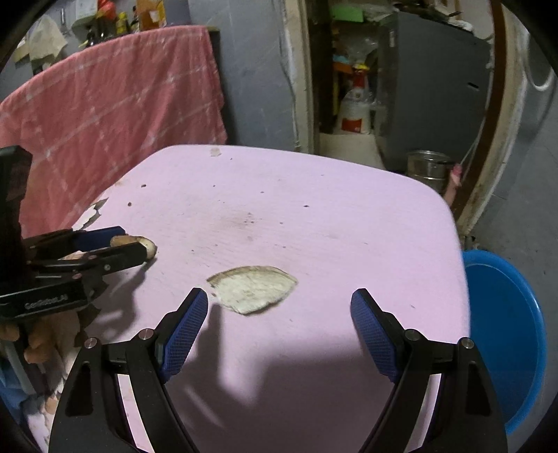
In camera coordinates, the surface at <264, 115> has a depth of 24.9 in.
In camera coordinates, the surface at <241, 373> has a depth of 3.9 in.
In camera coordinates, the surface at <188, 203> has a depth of 8.2 in.
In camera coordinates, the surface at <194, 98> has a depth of 17.2 in.
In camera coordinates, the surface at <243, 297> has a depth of 5.3 in.
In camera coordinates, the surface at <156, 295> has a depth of 5.4 in.
